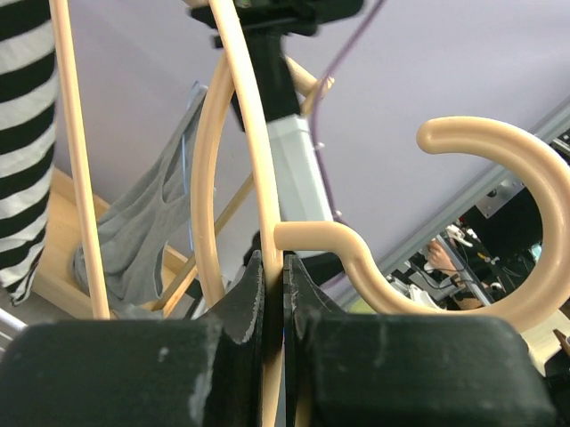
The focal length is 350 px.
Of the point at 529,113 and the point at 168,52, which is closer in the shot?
the point at 529,113

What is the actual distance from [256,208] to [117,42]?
43.6 cm

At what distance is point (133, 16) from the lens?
0.649 meters

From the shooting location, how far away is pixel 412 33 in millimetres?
588

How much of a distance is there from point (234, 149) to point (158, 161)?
0.162 meters

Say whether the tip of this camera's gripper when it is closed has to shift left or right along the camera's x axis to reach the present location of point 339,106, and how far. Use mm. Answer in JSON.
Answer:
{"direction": "right", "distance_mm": 106}

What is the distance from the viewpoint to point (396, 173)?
2.312ft

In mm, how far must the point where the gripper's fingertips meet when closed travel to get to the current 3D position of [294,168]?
200

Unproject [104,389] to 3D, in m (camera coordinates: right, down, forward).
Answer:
(-0.016, 0.015, 0.030)

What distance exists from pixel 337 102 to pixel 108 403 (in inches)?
26.82

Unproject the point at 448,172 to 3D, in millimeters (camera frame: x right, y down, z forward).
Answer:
(320, -85, 686)

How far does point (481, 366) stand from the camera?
0.031m

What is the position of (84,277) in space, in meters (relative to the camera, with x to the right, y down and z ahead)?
(-0.389, 0.121, 0.669)

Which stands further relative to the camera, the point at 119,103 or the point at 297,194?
the point at 119,103

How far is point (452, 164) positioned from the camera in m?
0.677

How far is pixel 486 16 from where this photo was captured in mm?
559

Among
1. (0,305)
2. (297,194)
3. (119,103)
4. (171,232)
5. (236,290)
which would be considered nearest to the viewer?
(236,290)

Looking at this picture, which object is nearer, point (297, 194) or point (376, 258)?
point (297, 194)

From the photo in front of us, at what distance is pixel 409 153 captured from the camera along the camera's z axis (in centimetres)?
68.2

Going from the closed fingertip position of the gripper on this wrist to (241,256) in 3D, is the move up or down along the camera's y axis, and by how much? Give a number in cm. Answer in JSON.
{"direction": "down", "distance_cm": 8.6}

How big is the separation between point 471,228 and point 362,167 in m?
0.350

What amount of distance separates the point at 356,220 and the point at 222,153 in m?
0.327

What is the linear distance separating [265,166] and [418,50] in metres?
0.598

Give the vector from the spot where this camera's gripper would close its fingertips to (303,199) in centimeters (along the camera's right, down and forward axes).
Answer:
(2.1, -3.5, 21.4)

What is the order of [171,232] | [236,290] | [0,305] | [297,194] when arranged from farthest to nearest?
1. [0,305]
2. [171,232]
3. [297,194]
4. [236,290]

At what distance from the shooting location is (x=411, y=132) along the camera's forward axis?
2.174 ft

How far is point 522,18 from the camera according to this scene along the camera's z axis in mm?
552
